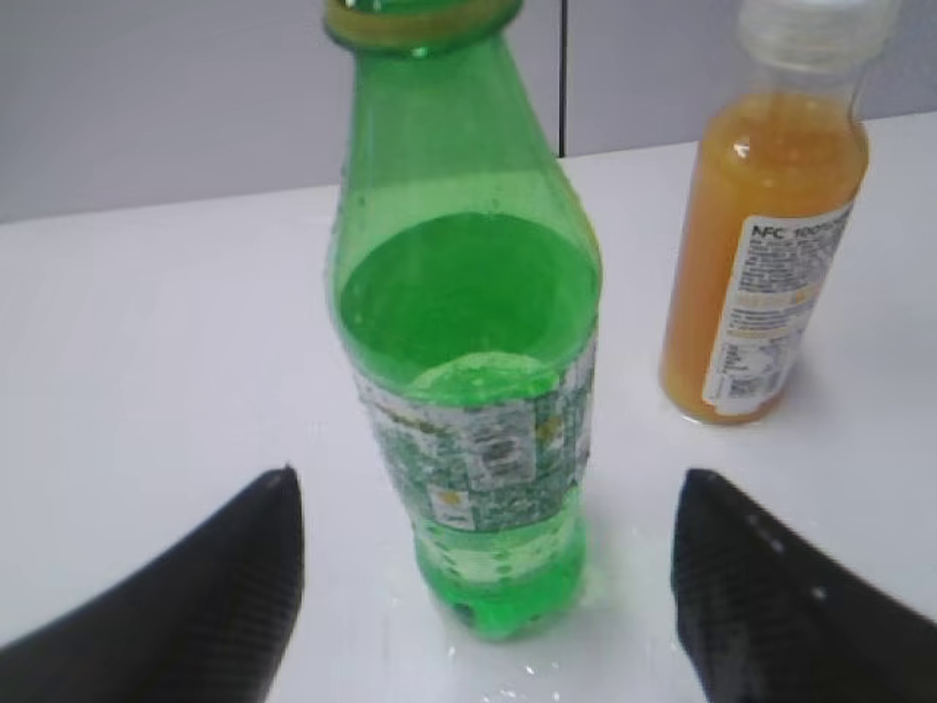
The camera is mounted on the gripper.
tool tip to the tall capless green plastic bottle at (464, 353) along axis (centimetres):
4
